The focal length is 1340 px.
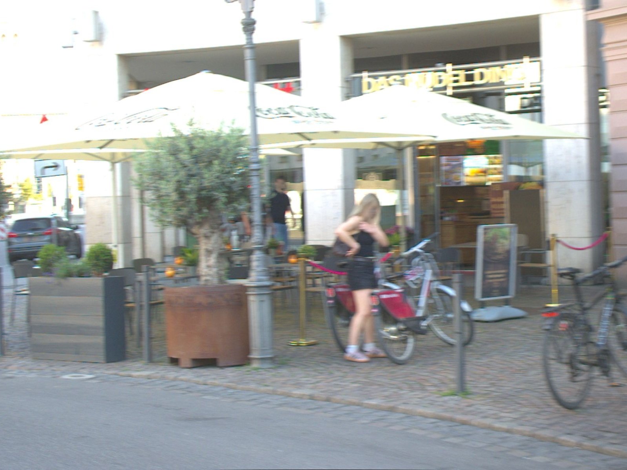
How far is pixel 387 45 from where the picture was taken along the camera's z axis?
24.2m

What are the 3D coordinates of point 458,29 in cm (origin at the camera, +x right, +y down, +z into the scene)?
(243, -341, 2241)

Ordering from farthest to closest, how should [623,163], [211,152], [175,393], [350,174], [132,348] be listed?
[350,174] → [623,163] → [132,348] → [211,152] → [175,393]

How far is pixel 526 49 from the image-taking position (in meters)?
25.7

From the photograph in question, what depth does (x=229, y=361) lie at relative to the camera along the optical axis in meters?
12.9

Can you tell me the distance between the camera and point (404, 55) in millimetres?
25825

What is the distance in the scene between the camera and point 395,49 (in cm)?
2505

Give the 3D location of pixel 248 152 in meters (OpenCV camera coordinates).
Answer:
(-0.61, -0.76, 12.59)

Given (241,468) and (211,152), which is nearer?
(241,468)

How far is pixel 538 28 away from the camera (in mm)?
22385

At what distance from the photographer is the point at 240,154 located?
1246cm

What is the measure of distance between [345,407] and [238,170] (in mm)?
2959

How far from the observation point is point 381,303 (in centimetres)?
1193

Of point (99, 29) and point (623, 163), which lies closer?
point (623, 163)

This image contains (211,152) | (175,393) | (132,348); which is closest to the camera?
(175,393)

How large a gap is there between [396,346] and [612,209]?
30.2ft

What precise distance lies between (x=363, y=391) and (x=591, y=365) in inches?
78.3

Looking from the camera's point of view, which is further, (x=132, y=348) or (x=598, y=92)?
(x=598, y=92)

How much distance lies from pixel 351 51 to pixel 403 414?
527 inches

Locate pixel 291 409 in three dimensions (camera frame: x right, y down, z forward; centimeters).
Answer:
(-17, 134, 1033)

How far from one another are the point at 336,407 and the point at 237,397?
40.2 inches

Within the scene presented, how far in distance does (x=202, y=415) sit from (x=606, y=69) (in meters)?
12.3

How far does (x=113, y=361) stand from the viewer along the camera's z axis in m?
13.3
